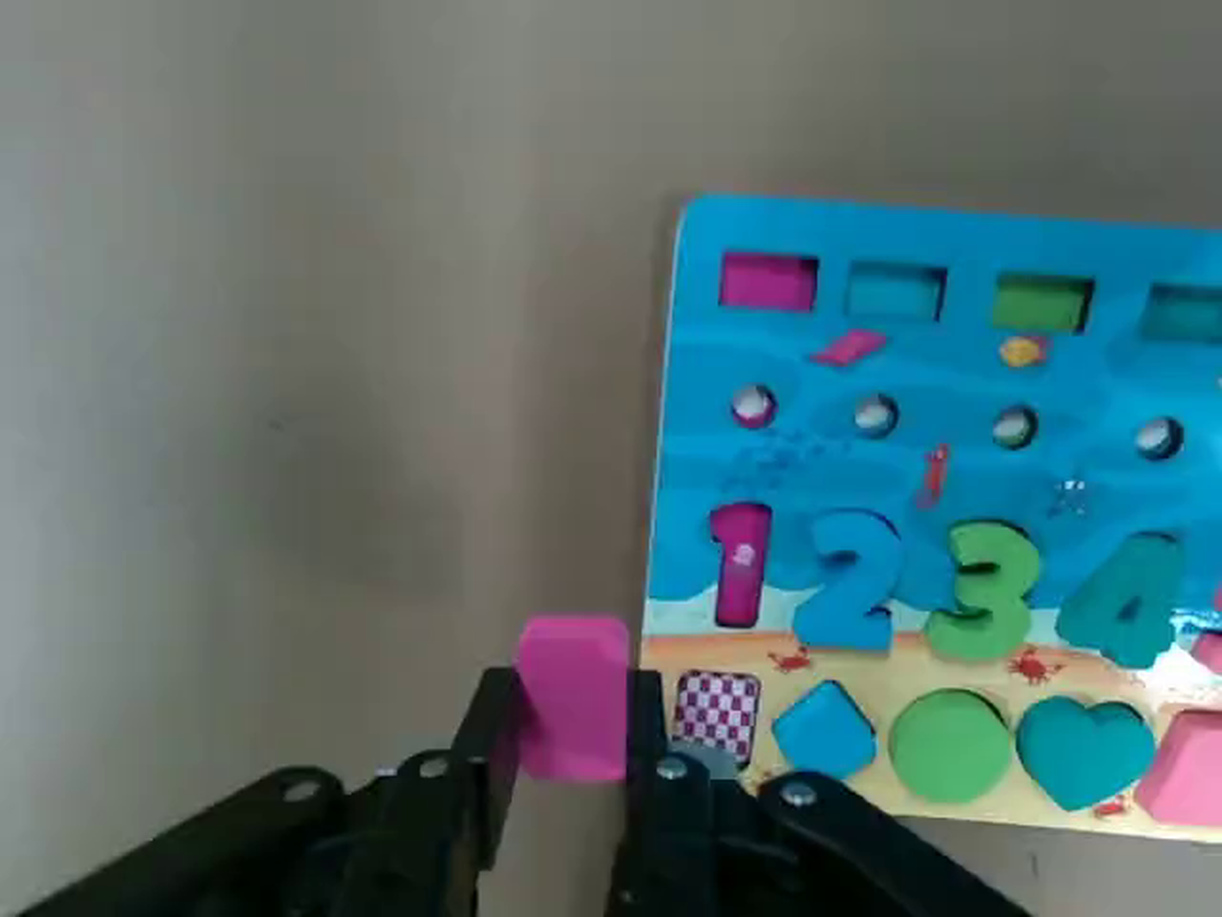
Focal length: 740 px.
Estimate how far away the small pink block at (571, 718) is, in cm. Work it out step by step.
Physical size ≈ 3.5 cm
Endpoints: (571, 616), (571, 782)
Size in pixels = 782 - 616 = 166 px
Depth = focal length * physical size / size in pixels = 740 * 3.5 / 166 = 15.6 cm
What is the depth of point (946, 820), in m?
0.231
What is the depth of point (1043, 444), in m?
0.196
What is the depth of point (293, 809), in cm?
9.9
